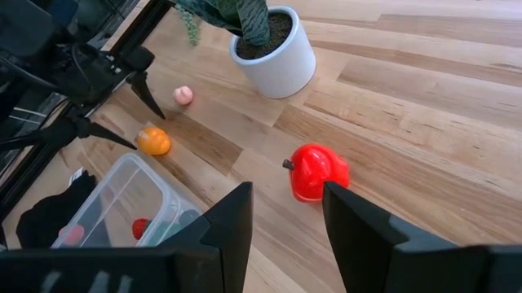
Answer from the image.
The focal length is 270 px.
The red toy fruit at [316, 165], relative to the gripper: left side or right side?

right

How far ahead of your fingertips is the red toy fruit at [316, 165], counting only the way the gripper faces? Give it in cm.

12.9

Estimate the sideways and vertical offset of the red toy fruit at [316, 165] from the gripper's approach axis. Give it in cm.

right 3.6, down 4.6

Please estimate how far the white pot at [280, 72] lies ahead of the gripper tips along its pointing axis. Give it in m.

0.239

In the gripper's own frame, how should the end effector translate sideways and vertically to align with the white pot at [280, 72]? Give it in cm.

right 0.7, up 2.8

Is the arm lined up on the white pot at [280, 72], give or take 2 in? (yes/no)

Yes.

